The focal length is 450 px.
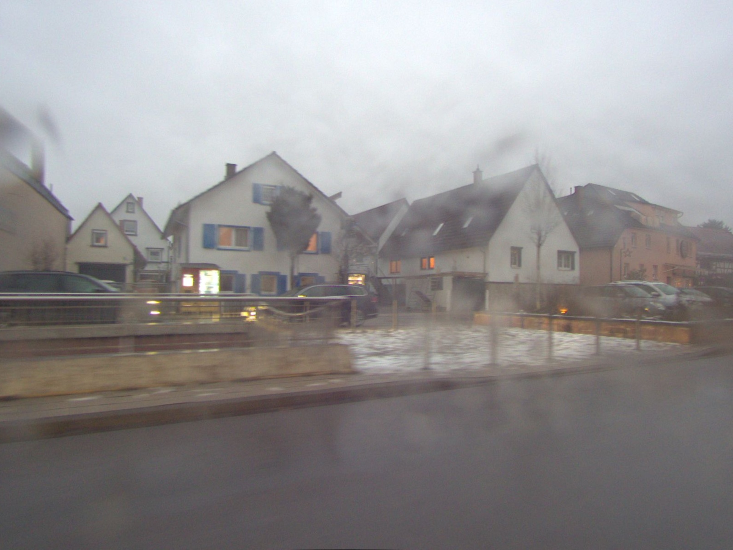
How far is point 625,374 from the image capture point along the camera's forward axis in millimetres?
7473

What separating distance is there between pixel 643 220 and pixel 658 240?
266cm

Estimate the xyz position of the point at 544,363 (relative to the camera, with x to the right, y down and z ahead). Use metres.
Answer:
(3.05, 1.47, 7.90)

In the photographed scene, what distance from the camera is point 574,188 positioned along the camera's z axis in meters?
45.8

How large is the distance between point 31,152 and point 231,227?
14588 millimetres

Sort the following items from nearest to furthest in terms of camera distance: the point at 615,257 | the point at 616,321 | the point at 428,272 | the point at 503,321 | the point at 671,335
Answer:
1. the point at 671,335
2. the point at 616,321
3. the point at 503,321
4. the point at 428,272
5. the point at 615,257

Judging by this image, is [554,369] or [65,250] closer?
[554,369]

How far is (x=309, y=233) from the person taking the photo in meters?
22.3

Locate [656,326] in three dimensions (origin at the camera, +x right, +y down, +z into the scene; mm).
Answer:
(7270, 1230, 11608)

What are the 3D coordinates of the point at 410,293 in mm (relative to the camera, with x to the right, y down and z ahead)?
(2968, 1186, 30831)

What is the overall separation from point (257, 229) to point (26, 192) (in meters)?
11.3

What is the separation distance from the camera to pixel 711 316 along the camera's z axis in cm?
1189

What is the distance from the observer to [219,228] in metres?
22.4

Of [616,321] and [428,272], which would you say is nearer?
[616,321]

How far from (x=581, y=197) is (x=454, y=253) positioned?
2204 centimetres

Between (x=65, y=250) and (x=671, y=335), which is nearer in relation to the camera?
(x=671, y=335)

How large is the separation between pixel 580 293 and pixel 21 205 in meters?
24.4

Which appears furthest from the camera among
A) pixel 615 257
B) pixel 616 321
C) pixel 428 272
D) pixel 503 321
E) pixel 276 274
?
pixel 615 257

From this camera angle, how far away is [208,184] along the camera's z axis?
21.5 metres

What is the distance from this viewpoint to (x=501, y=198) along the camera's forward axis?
3051 centimetres

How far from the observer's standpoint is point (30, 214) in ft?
72.9

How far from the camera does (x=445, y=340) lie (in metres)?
11.5

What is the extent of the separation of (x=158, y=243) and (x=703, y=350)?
4900 cm
